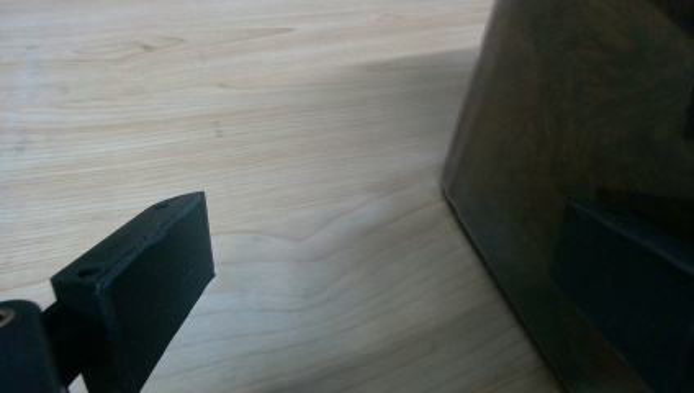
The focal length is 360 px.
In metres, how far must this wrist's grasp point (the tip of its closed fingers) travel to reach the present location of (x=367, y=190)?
0.058

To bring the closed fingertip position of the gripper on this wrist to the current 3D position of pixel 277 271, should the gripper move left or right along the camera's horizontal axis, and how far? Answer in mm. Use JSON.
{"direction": "left", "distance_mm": 38}

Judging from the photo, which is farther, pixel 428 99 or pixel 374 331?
pixel 428 99

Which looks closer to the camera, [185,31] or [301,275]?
[301,275]

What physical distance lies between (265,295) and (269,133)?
0.286 feet

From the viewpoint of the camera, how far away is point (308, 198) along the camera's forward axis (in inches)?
6.53

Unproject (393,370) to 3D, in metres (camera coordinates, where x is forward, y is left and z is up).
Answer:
(0.127, -0.017, -0.062)

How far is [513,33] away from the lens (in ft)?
0.308

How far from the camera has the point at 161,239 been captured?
0.235 ft

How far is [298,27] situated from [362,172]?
135mm

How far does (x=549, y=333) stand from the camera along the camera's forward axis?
4.42 inches

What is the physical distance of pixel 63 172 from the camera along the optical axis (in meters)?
0.163

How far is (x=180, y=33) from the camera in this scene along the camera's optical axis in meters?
0.233

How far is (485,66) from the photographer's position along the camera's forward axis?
0.109 m

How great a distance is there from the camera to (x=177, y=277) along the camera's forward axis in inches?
3.06

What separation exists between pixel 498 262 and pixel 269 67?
17.0 centimetres

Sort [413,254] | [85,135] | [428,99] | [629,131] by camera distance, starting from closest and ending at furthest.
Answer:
[629,131] < [413,254] < [85,135] < [428,99]

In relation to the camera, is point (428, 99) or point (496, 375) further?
point (428, 99)

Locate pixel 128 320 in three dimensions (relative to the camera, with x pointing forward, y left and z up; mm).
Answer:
(63, 39, -22)

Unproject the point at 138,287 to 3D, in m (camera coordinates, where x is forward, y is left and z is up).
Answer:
(0.065, 0.039, -0.017)

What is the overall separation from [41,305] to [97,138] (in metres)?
0.085

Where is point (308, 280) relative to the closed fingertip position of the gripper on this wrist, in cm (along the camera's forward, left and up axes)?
(3.0, 2.5, -2.6)

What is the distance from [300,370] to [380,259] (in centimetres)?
5.3

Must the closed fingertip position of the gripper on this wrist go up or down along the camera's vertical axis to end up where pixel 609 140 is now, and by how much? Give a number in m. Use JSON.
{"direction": "up", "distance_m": 0.020}

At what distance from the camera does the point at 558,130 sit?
3.48 inches

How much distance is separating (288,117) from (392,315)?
11.8cm

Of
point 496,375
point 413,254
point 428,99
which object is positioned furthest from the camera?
point 428,99
